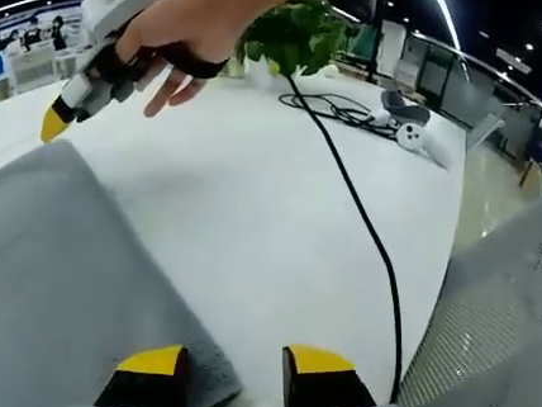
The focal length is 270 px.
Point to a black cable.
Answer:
(360, 208)

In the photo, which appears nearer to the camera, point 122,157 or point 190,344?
point 190,344

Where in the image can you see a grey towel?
(14, 285)

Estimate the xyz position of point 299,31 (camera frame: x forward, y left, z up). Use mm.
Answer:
(570, -79, 431)

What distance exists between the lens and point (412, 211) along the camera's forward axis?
0.315 meters

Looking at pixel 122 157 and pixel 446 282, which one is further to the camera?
pixel 122 157

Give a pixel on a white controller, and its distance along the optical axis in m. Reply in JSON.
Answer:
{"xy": [413, 133], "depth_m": 0.509}

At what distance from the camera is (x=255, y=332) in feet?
0.498

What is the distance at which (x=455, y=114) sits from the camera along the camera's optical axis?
484.7 centimetres

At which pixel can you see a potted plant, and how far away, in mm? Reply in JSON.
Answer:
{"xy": [293, 38], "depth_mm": 579}

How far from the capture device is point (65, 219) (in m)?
0.178

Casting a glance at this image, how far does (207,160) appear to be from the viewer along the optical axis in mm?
312

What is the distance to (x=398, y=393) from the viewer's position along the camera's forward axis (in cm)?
12.8

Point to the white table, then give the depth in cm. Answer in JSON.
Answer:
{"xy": [255, 197], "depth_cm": 26.9}

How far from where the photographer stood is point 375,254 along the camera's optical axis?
23.4 cm

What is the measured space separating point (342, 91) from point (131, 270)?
96.2 cm

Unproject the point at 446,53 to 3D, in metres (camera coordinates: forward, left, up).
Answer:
(4.442, -4.058, 3.471)

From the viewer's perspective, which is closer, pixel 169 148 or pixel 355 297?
pixel 355 297

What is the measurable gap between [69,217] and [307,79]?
1.012 metres

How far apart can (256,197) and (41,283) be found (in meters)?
0.209

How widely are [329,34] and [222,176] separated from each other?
1.913ft

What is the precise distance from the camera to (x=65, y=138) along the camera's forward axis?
1.003ft
